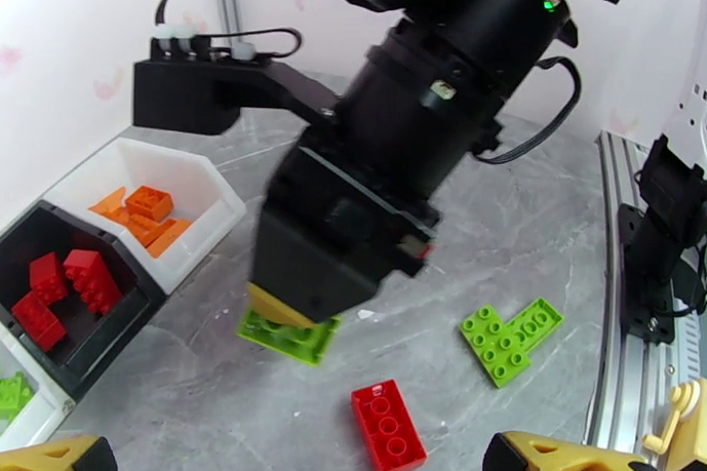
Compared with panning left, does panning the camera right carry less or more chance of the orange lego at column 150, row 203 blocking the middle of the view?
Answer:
less
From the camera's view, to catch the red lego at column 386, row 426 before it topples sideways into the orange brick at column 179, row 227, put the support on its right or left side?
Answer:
left
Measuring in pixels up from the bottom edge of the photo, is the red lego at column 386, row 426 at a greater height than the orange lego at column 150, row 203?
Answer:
no
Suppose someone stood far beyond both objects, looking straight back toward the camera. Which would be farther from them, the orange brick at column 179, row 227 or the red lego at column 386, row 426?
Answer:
the red lego
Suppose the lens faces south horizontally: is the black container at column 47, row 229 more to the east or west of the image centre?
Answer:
east
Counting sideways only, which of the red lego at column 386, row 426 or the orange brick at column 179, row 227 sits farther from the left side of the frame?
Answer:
the red lego
